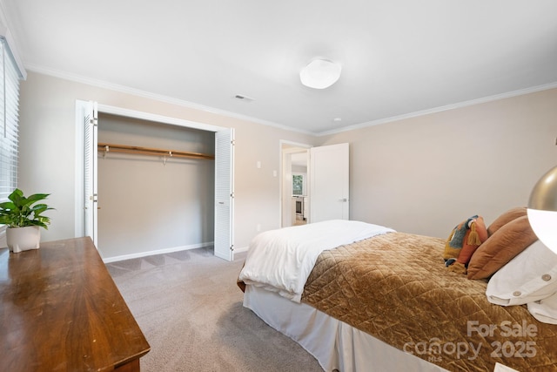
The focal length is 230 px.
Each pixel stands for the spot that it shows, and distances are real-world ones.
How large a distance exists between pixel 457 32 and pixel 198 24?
2.12 meters

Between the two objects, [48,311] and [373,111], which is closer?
[48,311]

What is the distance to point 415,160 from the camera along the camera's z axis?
3945 mm

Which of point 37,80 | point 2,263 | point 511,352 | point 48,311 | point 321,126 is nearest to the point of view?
point 48,311

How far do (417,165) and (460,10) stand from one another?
2.64 meters

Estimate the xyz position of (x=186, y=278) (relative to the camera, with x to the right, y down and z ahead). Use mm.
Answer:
(-1192, 1197, 3008)

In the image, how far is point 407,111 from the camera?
390 centimetres

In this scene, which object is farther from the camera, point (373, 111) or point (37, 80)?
point (373, 111)

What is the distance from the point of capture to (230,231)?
12.2 ft

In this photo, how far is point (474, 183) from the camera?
11.1 feet

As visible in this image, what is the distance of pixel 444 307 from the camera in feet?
3.74

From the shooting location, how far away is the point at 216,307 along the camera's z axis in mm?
2311

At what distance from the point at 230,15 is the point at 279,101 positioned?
178cm

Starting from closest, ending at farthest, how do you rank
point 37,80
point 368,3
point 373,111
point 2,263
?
point 2,263, point 368,3, point 37,80, point 373,111

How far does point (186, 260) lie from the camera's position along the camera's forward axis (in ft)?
12.3

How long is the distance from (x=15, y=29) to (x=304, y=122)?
12.4ft

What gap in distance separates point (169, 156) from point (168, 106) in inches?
39.2

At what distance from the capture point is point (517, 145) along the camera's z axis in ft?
10.1

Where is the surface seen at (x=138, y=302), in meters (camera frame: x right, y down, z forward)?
(-1.44, 1.20, 2.38)

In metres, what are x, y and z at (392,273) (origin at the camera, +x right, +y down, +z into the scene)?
(0.68, 0.52, 1.38)

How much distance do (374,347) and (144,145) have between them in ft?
13.5

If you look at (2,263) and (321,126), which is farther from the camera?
(321,126)

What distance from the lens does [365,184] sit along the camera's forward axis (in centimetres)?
455
